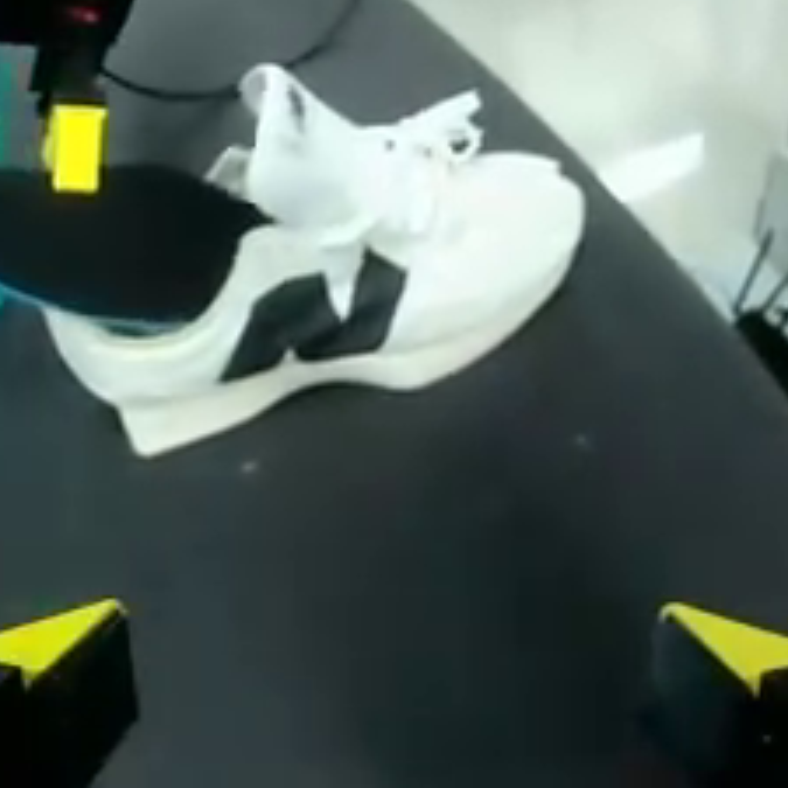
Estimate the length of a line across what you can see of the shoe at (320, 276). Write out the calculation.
Physical size ~ 25.3 cm
Opposite edges: (171, 451), (475, 98)
Apparent size = sqrt((475 - 171)**2 + (451 - 98)**2) = 466 px
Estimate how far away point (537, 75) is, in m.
1.762
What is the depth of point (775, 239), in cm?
106.6
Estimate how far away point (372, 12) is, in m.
0.636
